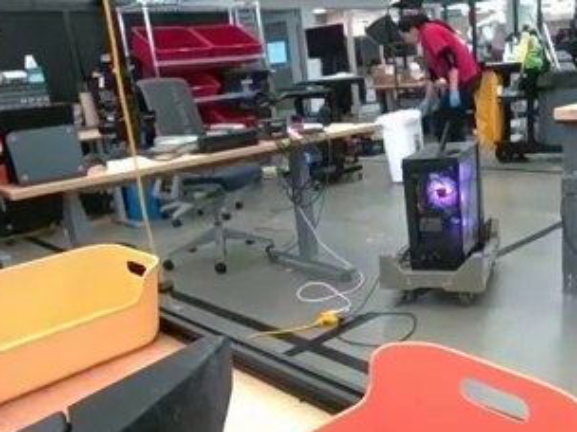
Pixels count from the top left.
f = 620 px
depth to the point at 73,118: 2.28 meters
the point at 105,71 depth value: 3.97 meters
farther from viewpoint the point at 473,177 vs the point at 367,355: the point at 473,177
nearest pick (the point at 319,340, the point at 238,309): the point at 319,340
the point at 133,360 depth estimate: 0.58 meters
